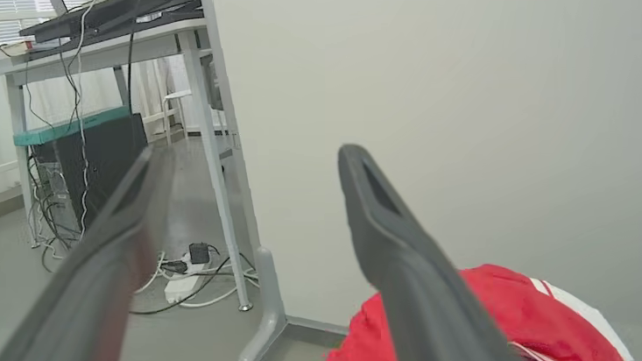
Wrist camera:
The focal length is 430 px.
Tell me: pixel [620, 44] or pixel [358, 54], which is nearer the camera? Reply in plain English. That's pixel [620, 44].
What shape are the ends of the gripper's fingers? narrow and rounded
From the camera, how far is pixel [457, 128]? Give it in centimeters. A rough figure will do. Reply in plain English. It's 71 cm away.
I need to know: is the pale wall at [497, 44] over 90 cm from the camera? no
distance pixel [572, 115] and the pale wall at [497, 44]
Give it in centimeters. A rough figure will do. Reply in plain English. Estimated: 14 cm.
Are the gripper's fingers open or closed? open
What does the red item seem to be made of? fabric
